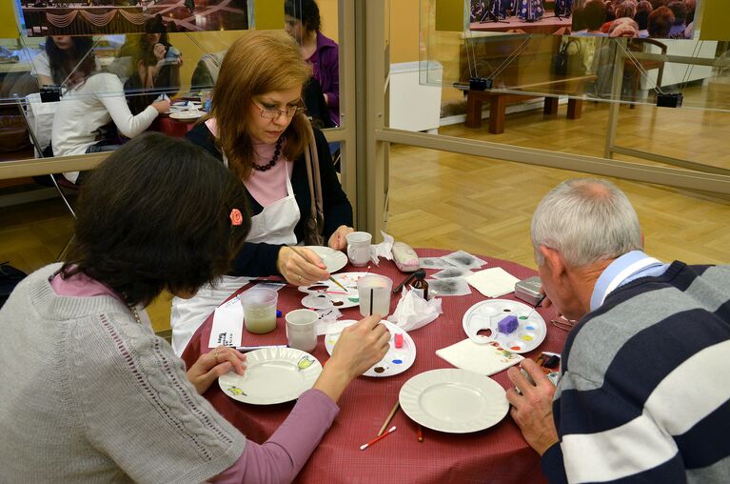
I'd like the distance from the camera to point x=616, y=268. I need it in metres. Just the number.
1.53

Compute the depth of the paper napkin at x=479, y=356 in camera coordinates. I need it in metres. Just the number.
1.77

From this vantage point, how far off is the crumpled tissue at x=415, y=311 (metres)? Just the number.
1.88

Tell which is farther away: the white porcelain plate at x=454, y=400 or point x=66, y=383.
white porcelain plate at x=454, y=400

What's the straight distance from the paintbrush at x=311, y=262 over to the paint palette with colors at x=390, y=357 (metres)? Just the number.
0.33

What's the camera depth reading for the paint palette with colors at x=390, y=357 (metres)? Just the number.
1.77

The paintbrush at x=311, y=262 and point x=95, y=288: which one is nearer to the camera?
point x=95, y=288

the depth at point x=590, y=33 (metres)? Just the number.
2.61

